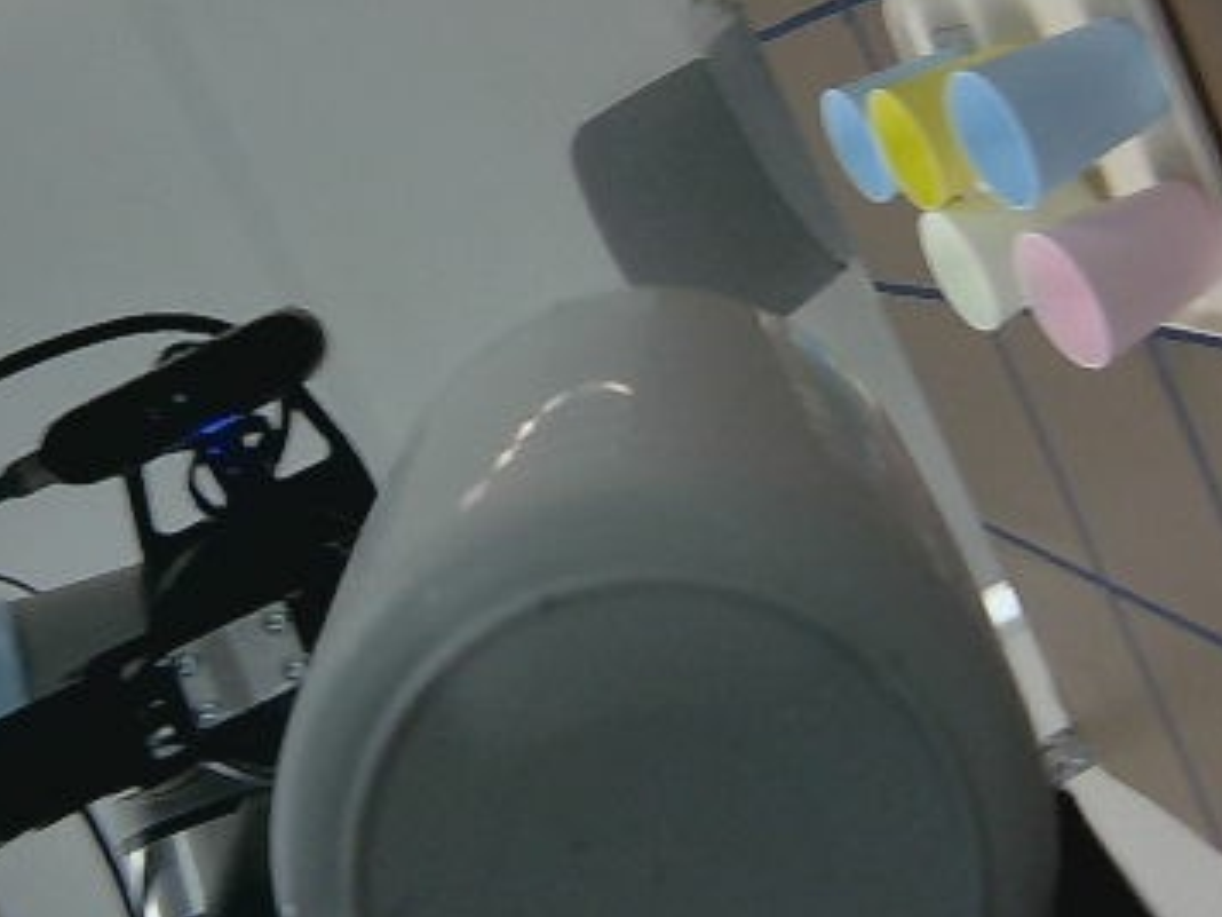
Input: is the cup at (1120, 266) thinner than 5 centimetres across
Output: No
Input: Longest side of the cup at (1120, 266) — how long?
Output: About 10 centimetres
